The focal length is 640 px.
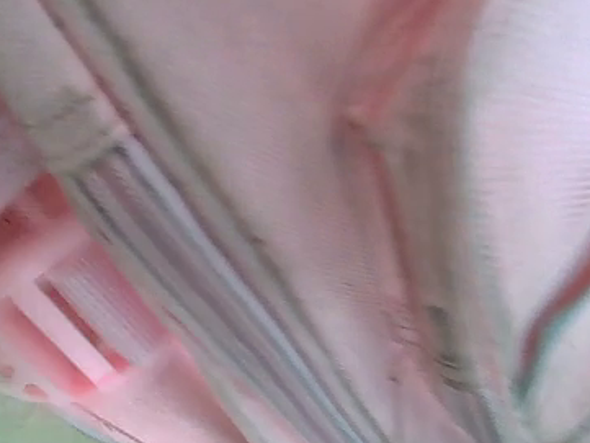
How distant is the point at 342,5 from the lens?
111 millimetres

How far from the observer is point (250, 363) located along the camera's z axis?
11.6cm

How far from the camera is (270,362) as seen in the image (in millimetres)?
115

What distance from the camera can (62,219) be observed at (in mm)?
109

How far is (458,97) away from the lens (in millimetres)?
107

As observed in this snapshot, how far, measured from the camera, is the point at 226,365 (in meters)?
0.117

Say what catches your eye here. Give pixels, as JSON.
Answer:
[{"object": "bag", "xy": [404, 206]}]

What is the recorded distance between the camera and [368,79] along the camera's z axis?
0.114 meters

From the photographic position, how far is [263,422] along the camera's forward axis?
12.6 cm
